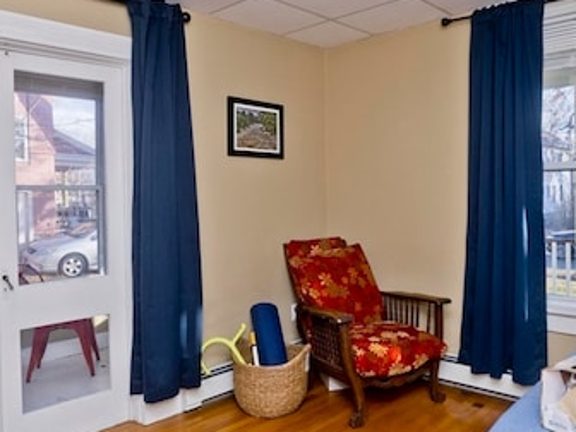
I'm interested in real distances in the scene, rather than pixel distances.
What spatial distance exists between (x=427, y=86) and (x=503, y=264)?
1267mm

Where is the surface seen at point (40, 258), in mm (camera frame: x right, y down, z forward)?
(-1253, 212, 2844)

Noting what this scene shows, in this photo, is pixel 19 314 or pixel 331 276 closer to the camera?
pixel 19 314

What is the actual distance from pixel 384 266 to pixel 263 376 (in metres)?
1.22

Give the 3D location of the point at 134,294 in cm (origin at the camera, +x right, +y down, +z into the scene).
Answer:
(-84, 43, 305)

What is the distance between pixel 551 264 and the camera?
339 cm

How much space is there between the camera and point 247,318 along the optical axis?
359cm

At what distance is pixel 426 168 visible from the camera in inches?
138

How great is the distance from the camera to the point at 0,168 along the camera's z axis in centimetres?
268

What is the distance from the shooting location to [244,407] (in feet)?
10.4

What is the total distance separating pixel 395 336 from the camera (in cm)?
309

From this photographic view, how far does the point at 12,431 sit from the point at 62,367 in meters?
0.36

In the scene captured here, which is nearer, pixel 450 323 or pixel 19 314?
pixel 19 314

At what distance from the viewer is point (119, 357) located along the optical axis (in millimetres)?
3102

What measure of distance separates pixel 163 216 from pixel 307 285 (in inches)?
39.5

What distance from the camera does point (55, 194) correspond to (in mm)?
2878

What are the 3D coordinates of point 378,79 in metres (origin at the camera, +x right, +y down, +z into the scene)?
(0.65, -0.97, 3.74)

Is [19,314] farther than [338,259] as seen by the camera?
No

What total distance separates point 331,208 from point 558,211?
5.30 feet

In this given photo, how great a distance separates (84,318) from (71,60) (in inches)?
53.8

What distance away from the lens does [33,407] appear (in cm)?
284
